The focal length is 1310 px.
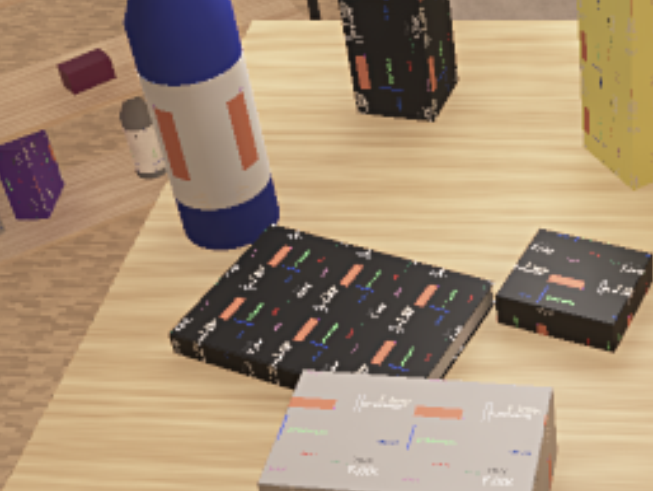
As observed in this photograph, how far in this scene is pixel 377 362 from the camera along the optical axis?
0.888m

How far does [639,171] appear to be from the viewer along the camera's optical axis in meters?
1.009

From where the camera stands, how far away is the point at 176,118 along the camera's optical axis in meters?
0.968

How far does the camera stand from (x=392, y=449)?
2.530 ft

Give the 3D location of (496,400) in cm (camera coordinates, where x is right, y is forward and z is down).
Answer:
(10.2, 78.7, 9.4)

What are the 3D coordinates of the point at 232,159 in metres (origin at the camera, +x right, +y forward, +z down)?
(-0.068, 0.993, -0.064)

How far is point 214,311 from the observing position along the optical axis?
0.956 metres

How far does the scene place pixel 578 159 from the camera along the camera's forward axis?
41.83 inches

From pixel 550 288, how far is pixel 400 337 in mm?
109

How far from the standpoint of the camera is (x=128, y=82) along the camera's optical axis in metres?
2.512

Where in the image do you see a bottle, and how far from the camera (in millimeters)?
[191, 72], 942 millimeters

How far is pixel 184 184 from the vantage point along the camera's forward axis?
101.0 cm
